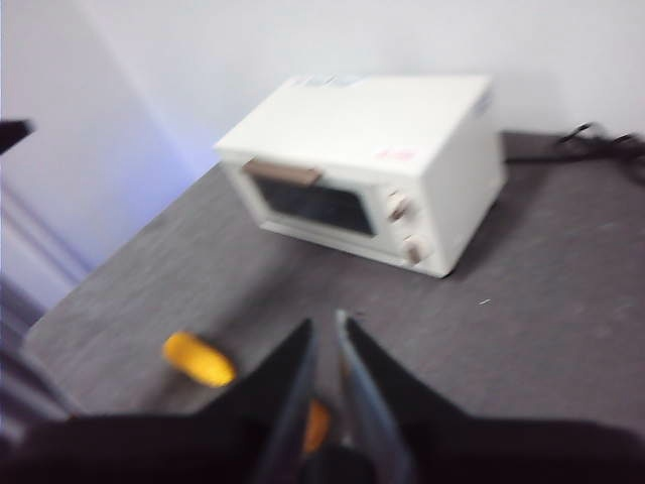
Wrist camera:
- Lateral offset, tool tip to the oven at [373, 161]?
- 5.1 centimetres right.
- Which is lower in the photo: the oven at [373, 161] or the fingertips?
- The fingertips.
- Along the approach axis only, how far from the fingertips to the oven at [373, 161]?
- About 40.8 centimetres.
